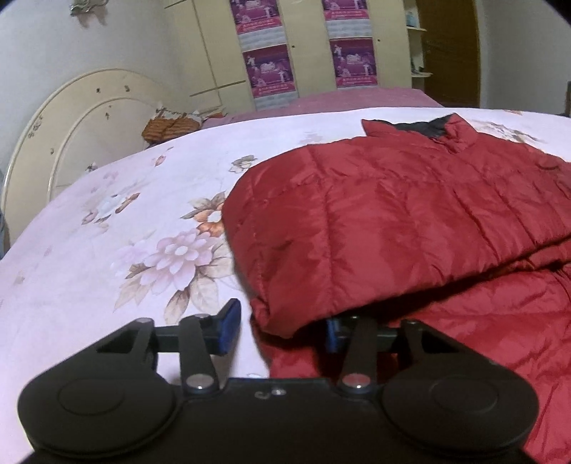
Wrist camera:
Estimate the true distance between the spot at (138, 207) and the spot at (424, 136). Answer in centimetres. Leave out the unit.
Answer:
40
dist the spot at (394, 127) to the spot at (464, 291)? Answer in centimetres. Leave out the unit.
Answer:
28
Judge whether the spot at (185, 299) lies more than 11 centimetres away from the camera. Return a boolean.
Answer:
True
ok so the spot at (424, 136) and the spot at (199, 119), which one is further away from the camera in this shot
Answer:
spot at (199, 119)
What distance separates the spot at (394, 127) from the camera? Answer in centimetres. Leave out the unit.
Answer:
32
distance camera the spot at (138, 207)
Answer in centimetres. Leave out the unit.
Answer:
33
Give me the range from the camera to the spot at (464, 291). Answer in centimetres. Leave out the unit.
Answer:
12
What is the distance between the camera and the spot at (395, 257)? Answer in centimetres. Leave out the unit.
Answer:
12
